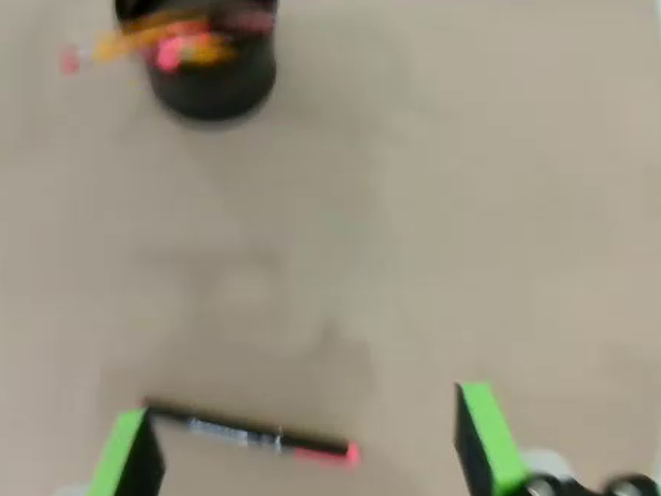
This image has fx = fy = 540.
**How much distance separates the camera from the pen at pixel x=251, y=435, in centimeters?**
30.7

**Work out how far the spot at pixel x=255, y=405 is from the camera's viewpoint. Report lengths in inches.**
12.5

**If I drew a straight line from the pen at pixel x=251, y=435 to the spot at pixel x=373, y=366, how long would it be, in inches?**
3.4

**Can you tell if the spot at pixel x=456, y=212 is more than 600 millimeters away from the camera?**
no

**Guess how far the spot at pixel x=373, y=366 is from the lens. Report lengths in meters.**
0.328

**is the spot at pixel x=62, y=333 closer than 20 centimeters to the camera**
no

